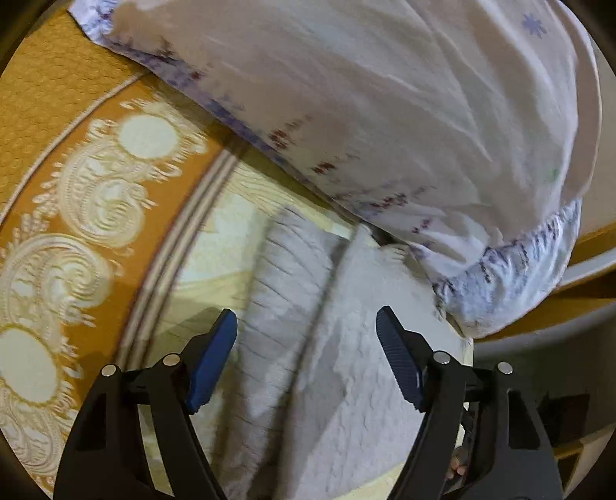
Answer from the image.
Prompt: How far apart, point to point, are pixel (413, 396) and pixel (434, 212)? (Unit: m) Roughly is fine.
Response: 0.17 m

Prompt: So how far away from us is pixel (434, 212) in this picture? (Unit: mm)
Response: 193 mm

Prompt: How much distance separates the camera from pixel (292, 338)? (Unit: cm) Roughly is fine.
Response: 13 cm

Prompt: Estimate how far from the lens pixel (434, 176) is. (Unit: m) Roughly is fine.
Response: 0.14 m

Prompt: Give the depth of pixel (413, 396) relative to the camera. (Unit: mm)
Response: 67 mm

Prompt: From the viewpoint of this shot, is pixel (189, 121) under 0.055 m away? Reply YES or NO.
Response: NO

